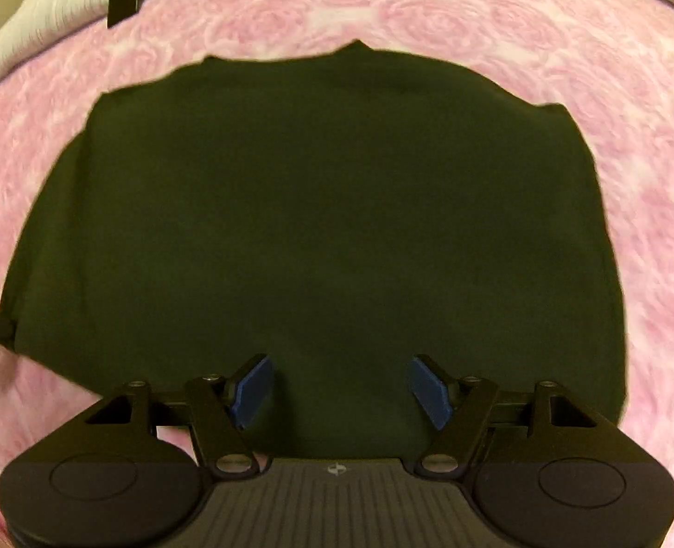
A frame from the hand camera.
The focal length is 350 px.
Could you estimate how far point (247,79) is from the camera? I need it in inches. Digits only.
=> 10
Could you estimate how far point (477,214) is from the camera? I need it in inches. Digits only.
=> 8
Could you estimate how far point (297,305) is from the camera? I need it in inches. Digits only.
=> 7
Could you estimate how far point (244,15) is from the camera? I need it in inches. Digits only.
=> 12
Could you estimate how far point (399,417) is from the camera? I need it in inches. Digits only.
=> 6
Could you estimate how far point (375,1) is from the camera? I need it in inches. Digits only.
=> 12
